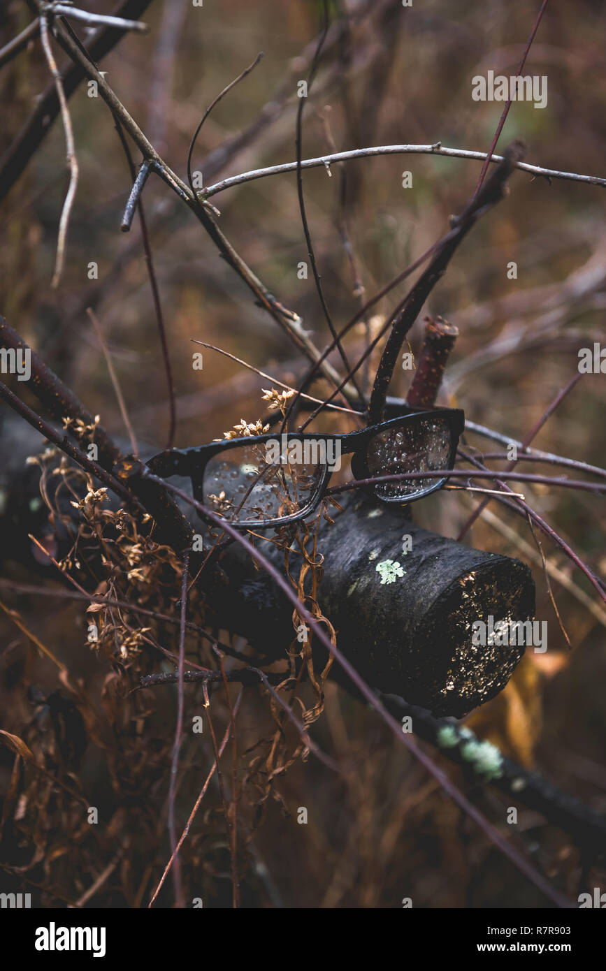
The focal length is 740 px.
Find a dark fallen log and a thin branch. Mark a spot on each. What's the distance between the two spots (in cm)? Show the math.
Dark fallen log: pixel (389, 605), depth: about 31.6 cm
Thin branch: pixel (203, 216), depth: about 33.0 cm
Gap across the image: about 19.0 cm
Depth gap = 33.0 - 31.6 = 1.4 cm
Distance = sqrt(gap across the image^2 + depth gap^2) = sqrt(19.0^2 + 1.4^2) = 19.1 cm
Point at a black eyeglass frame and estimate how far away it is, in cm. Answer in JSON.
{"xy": [348, 446], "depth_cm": 31.6}
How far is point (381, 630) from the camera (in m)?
0.317
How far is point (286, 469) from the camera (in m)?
0.327
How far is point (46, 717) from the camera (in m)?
0.405
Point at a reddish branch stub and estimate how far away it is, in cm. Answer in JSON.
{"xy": [431, 362], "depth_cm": 36.5}
